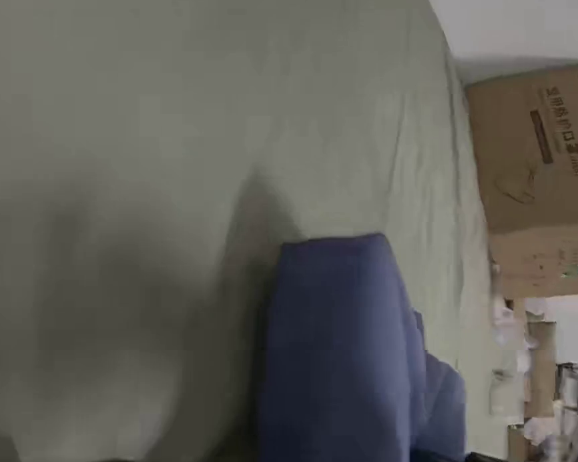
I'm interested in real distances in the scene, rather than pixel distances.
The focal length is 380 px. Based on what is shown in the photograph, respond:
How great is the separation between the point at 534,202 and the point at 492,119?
0.333 meters

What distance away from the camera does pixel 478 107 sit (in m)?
1.092

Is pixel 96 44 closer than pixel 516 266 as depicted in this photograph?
Yes

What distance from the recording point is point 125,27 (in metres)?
0.106

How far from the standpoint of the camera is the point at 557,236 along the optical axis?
0.816 metres

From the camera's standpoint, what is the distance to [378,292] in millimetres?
109

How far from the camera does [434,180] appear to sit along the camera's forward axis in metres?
0.413

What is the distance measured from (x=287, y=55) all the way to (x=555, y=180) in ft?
3.141

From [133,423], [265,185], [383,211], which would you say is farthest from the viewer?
[383,211]

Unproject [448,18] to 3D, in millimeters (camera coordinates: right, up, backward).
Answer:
(441, 655, -967)

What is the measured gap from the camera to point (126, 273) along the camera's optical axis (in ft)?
0.304

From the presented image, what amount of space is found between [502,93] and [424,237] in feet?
3.376

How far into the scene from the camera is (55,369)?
0.070 metres

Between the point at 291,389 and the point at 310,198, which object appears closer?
the point at 291,389

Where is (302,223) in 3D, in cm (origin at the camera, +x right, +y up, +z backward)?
(0.6, 0.3, -16.7)

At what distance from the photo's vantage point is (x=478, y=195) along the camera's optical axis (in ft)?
2.798

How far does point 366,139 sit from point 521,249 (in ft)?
2.895

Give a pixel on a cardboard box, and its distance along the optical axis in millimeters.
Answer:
[563,184], 824 millimeters
